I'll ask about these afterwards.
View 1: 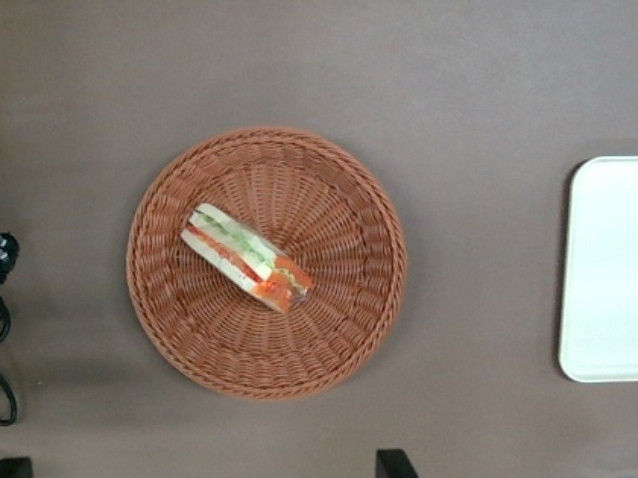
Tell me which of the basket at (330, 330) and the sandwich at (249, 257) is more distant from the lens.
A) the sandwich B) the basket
B
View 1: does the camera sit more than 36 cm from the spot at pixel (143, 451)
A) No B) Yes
B
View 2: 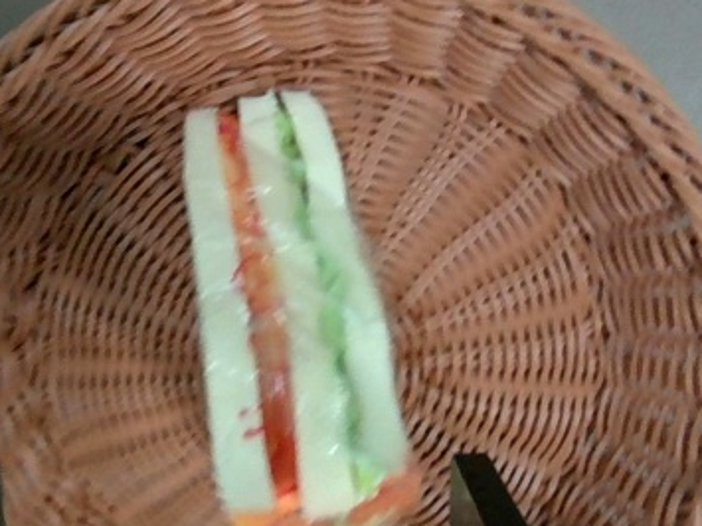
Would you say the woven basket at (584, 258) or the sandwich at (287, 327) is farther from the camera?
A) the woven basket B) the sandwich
A
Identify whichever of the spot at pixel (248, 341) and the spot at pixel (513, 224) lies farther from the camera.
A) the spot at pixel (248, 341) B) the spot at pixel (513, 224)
B
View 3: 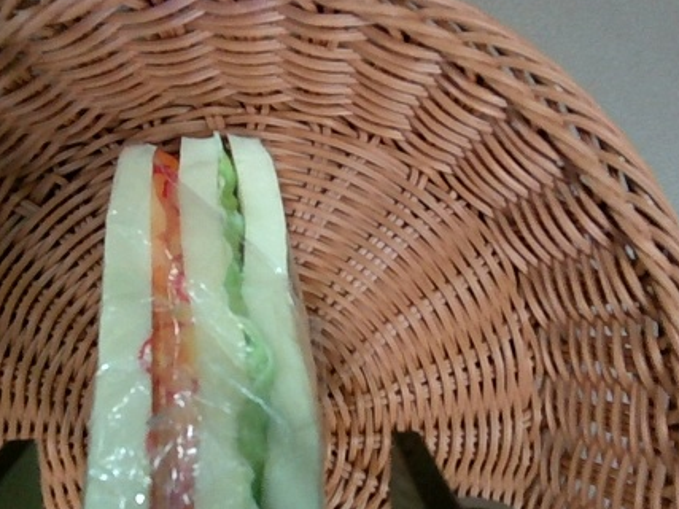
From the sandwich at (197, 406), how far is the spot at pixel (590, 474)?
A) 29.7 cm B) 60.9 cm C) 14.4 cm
C
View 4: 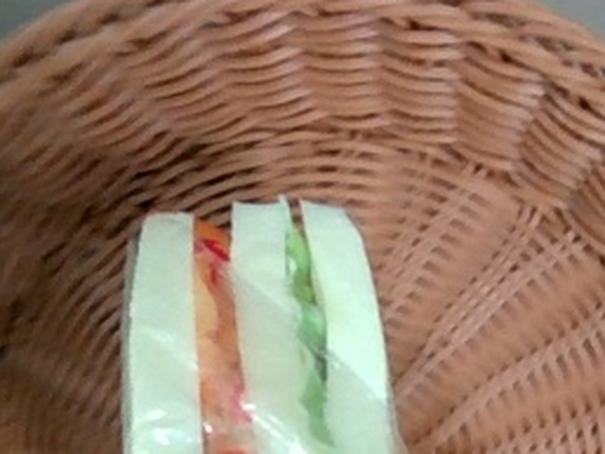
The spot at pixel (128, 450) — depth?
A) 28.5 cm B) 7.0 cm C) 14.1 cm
C
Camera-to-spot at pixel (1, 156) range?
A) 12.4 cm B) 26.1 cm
B
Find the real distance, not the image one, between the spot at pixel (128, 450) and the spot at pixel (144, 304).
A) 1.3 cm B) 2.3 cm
B
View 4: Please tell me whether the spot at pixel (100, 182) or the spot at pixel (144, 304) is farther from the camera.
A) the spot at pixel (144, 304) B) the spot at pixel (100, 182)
B
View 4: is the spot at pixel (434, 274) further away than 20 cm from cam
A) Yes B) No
A
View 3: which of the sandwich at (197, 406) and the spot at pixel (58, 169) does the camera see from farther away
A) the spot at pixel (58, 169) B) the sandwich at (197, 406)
A
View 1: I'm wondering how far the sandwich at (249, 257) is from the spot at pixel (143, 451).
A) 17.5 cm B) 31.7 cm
B
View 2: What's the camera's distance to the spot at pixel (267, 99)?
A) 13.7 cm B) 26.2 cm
B
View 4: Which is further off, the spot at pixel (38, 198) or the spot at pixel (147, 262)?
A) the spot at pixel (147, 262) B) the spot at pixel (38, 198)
B
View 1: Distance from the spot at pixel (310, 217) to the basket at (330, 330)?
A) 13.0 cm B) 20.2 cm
A
